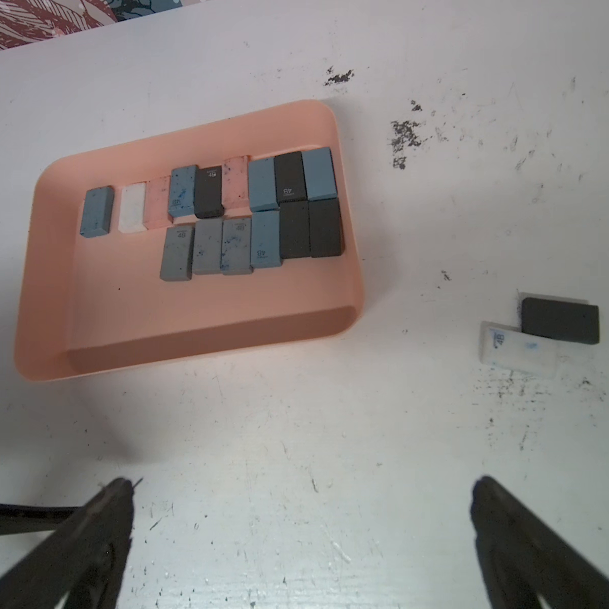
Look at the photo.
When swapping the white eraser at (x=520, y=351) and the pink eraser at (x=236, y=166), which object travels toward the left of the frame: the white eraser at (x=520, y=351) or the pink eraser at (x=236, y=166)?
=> The white eraser
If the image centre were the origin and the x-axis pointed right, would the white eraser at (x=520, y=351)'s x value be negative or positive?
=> Positive
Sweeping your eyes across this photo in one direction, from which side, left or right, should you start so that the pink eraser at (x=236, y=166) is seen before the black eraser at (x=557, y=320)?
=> Left
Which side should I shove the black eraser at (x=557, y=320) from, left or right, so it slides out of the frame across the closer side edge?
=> Left
